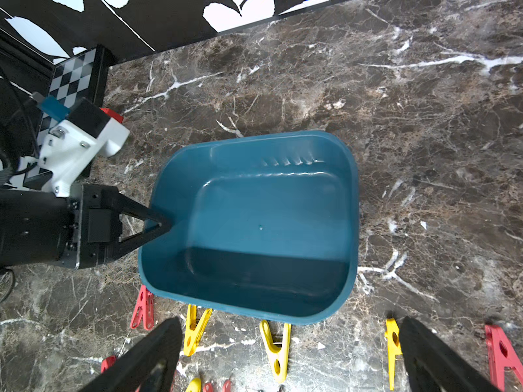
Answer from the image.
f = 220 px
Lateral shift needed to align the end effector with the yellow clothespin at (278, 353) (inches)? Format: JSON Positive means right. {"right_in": -0.5}
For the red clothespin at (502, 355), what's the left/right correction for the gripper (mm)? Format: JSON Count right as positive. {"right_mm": 180}
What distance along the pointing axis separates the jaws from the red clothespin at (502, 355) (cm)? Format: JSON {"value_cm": 5.1}
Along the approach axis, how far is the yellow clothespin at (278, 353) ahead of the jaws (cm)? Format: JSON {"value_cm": 8.4}
